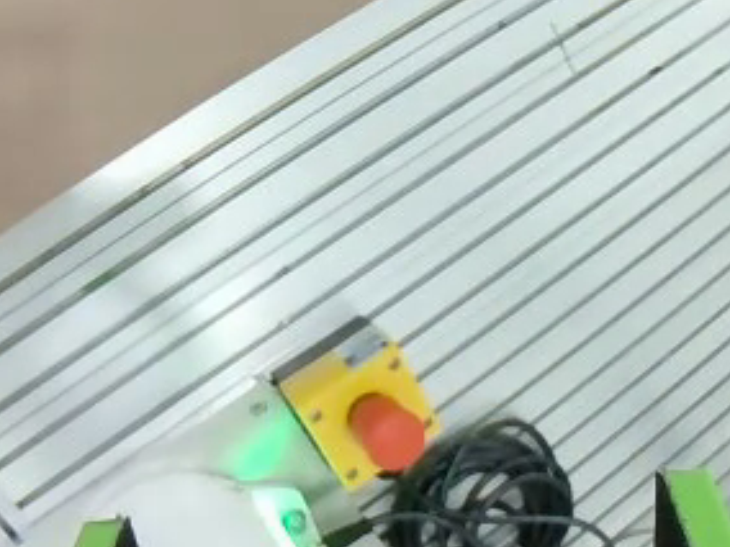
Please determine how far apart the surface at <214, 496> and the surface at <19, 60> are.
around 30.4 cm

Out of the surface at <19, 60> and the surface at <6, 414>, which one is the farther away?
the surface at <6, 414>

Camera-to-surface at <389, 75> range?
around 58.1 cm

